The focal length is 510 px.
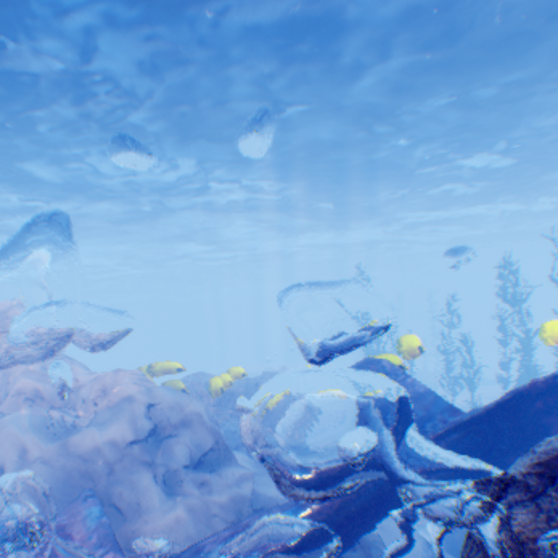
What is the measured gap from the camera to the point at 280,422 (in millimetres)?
16640

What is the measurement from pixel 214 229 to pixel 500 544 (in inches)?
1391

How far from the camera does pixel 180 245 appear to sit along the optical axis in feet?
139

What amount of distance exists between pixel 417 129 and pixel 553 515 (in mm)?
21372

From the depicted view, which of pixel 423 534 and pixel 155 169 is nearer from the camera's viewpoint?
pixel 423 534

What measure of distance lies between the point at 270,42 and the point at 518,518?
14215 mm

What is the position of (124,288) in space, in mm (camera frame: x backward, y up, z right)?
(-70828, -1573, -22092)

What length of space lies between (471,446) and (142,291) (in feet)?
243

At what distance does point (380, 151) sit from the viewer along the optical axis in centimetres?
2484

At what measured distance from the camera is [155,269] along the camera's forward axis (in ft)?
179

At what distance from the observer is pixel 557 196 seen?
38109 millimetres

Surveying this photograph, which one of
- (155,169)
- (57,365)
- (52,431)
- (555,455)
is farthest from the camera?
(155,169)

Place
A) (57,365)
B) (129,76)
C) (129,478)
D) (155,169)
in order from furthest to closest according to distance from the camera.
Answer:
1. (155,169)
2. (129,76)
3. (57,365)
4. (129,478)

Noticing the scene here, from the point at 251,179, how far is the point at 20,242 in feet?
62.6

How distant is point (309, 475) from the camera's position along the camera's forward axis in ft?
50.9

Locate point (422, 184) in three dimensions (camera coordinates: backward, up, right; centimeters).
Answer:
(-3114, 489, 753)

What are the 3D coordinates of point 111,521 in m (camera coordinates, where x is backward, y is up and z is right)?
(-8.62, -4.50, -3.09)

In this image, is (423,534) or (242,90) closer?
(423,534)

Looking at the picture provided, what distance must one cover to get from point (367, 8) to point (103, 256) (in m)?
34.9

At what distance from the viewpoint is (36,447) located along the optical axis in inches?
365

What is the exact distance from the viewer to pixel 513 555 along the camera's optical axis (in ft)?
9.25

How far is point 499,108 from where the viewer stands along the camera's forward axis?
21557 millimetres

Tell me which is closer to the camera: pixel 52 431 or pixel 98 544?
pixel 98 544
